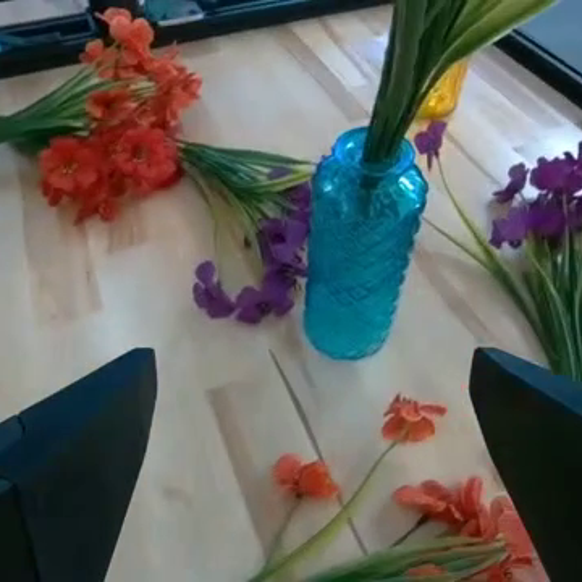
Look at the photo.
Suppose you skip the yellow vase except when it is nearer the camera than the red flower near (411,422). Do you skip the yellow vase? yes
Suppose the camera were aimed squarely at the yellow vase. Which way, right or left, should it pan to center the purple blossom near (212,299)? left
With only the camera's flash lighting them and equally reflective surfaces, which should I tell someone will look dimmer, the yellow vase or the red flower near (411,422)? the yellow vase
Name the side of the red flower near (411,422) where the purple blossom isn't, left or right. right
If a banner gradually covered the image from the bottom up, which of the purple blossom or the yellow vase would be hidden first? the purple blossom
